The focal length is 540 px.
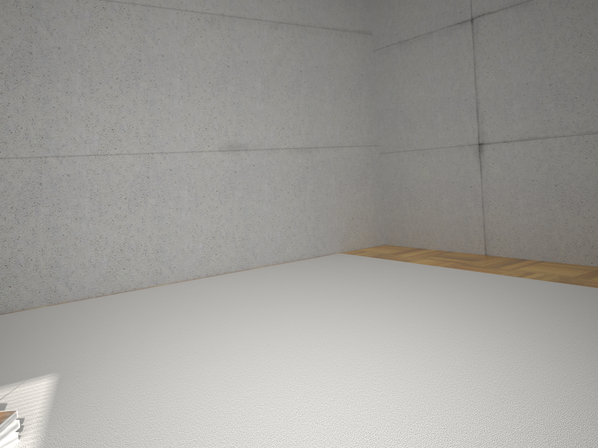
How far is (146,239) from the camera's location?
15.8 ft

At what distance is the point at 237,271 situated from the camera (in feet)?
17.5

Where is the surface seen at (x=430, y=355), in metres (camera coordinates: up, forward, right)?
(-0.64, 2.69, 0.64)

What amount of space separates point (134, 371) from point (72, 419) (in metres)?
0.51

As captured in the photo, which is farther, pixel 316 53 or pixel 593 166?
pixel 316 53

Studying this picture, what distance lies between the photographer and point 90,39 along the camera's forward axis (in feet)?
14.5

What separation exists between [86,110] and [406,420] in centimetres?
364

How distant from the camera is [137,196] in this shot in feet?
15.5

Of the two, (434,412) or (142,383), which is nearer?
(434,412)

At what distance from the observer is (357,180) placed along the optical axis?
20.3 feet

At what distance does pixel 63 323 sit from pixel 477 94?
4113mm

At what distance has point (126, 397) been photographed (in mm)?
2424

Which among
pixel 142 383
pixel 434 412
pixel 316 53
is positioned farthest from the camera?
pixel 316 53

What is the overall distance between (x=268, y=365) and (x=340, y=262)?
2836mm

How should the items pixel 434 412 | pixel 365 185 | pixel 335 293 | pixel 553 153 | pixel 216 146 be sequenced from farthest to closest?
pixel 365 185, pixel 216 146, pixel 553 153, pixel 335 293, pixel 434 412

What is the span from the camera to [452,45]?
17.5 ft

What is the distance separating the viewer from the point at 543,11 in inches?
178

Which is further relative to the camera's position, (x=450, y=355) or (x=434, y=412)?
(x=450, y=355)

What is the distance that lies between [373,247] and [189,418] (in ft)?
14.4

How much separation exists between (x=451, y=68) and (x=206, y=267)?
3.14 m

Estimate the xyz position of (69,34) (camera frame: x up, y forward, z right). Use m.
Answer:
(1.56, 4.34, -1.88)

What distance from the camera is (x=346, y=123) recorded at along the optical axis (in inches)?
238

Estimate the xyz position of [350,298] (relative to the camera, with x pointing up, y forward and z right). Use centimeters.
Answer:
(-54, 392, 37)
